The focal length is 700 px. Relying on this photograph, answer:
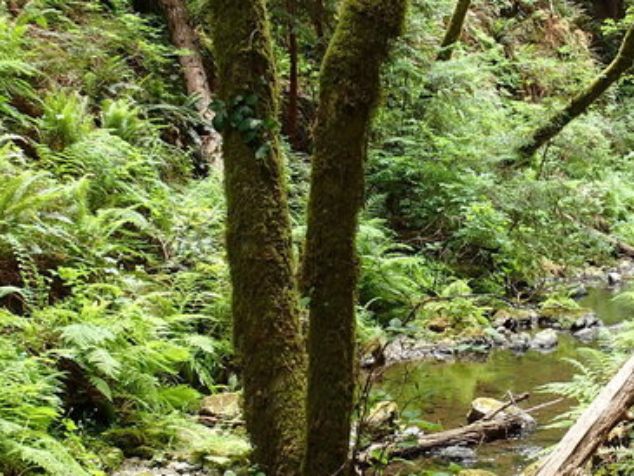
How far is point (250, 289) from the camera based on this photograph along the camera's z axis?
336 centimetres

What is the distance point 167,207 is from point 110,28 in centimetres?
434

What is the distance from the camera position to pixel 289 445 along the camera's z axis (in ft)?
10.6

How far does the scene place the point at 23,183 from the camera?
8.41 meters

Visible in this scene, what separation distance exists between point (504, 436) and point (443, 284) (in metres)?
5.45

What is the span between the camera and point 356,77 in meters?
2.89

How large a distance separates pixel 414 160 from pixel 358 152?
11.2m

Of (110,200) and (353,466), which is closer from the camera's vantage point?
(353,466)

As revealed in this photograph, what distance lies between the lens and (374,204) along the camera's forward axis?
44.7ft

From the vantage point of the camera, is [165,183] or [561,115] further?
[165,183]

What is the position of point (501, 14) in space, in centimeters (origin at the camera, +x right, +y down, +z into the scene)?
(593, -700, 2269)

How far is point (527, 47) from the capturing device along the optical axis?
19.8m

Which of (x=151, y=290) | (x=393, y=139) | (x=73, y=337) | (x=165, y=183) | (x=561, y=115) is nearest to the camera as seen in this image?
(x=561, y=115)

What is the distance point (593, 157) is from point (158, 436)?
525 inches

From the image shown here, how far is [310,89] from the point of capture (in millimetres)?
14308

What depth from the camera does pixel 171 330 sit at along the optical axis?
8.53m

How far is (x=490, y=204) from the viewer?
38.9 ft

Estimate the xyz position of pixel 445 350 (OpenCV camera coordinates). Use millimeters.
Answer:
(2006, 1742, 10661)

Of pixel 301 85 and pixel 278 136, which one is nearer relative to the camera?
pixel 278 136

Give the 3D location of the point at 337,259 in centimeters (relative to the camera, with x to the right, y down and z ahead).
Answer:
(10, 9, 290)

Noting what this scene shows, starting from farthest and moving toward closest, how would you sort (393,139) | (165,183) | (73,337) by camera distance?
(393,139) → (165,183) → (73,337)

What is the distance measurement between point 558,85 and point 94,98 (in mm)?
12478

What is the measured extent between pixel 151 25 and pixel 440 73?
5.42 meters
